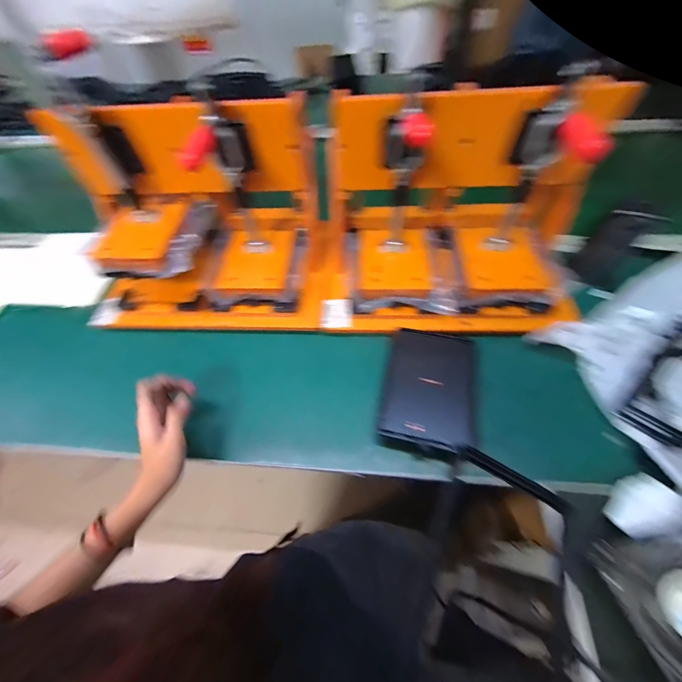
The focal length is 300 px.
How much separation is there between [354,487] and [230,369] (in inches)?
26.81

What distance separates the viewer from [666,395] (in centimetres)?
37.8

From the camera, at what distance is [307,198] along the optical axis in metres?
0.458

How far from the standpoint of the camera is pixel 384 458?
0.396m

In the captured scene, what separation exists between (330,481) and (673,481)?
0.848 m

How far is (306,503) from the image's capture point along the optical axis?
3.255 ft

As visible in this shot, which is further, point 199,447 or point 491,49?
point 491,49

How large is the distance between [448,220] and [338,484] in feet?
2.785

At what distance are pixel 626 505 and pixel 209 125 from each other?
60.2 centimetres

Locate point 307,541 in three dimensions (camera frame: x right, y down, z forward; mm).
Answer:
(-52, 308, 460)

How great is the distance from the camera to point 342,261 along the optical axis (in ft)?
1.671

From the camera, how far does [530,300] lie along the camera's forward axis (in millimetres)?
434

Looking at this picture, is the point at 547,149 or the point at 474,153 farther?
the point at 474,153

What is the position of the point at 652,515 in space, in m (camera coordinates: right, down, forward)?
(0.308, 0.172, 0.295)

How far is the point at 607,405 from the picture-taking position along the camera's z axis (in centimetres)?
38.7

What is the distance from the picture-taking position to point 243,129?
365 mm

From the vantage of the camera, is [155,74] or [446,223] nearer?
[446,223]

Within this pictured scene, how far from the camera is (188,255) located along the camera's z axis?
0.424 m

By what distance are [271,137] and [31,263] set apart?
0.719 metres

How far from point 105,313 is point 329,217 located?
16.00 inches

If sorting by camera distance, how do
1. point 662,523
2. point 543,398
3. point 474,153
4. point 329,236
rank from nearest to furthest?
point 662,523, point 474,153, point 543,398, point 329,236

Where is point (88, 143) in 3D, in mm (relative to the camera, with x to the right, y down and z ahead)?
(-318, -249, 376)

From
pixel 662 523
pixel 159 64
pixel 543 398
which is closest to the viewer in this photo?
pixel 662 523
